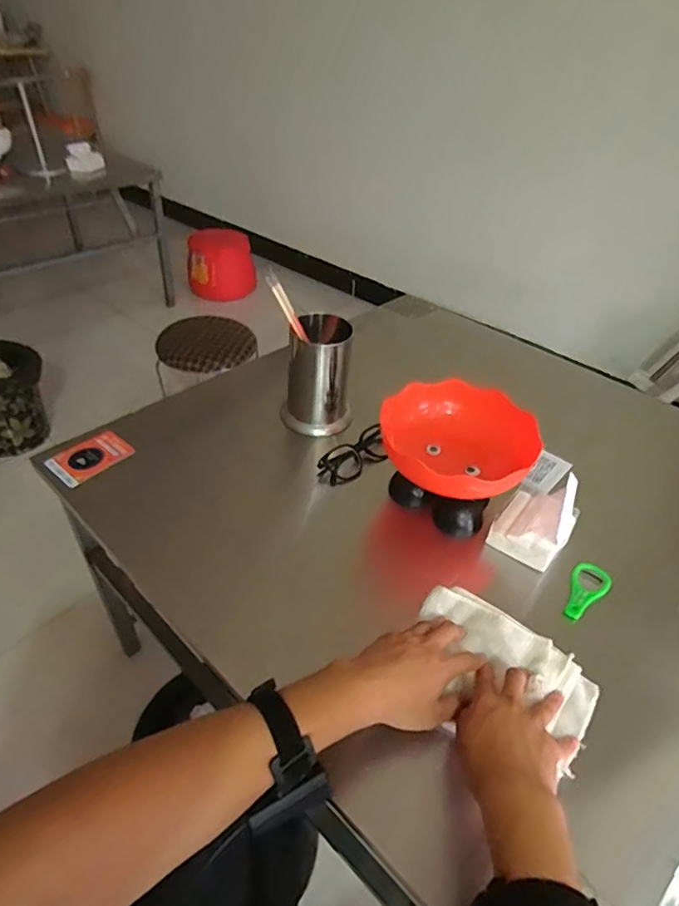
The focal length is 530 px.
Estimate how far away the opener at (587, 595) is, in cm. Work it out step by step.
Endpoints: (599, 567), (565, 618)
Actual span ≈ 7.7 cm
Span in the image = √((599 - 565)² + (618 - 567)²) = 61 px
Distance from the camera = focal length × actual span / span in the image = 530 × 7.7 / 61 = 66.9 cm
